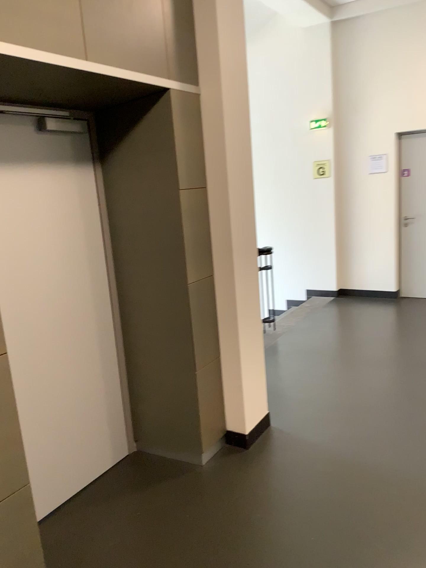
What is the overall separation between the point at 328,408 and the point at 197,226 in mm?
1650

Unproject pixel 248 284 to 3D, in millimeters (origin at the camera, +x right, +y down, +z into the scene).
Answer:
(216, 37, 2797)

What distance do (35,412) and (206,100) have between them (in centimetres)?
182

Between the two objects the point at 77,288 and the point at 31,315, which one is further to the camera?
the point at 77,288

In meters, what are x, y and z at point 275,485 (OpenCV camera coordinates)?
(0.33, 1.10, 2.50)

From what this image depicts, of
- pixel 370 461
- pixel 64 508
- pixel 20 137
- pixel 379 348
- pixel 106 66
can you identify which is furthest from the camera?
pixel 379 348

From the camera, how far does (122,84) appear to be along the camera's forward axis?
85.0 inches

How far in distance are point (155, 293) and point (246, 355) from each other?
682mm

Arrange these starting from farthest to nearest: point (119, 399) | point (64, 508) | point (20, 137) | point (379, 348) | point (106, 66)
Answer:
point (379, 348) > point (119, 399) > point (64, 508) > point (20, 137) > point (106, 66)

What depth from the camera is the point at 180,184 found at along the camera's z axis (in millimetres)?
2469

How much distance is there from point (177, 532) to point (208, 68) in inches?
91.1

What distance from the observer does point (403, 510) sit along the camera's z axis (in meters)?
2.24

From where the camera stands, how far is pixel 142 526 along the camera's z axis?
7.47ft

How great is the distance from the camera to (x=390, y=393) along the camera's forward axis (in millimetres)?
3414

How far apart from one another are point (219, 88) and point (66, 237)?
3.67 feet

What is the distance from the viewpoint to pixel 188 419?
8.91ft

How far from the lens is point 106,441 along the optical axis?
2.75 meters

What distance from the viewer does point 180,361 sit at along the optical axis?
2682 millimetres

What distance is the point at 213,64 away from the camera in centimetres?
247

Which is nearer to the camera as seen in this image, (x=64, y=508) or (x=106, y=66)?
(x=106, y=66)

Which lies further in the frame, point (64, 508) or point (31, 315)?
point (64, 508)

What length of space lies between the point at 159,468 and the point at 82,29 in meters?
2.28

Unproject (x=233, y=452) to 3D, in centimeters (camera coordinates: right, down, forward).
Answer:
(13, 105, 284)
